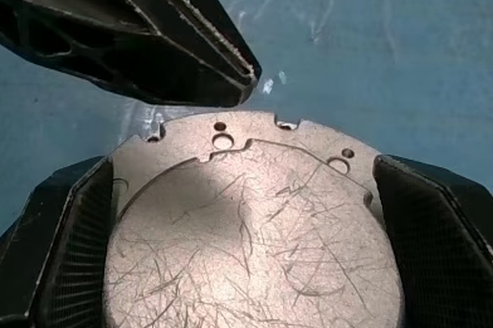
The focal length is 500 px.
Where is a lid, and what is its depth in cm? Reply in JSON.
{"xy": [250, 294], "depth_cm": 7.8}
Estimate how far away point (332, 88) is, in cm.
17.6
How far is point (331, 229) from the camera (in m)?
0.086
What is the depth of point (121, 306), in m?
0.076
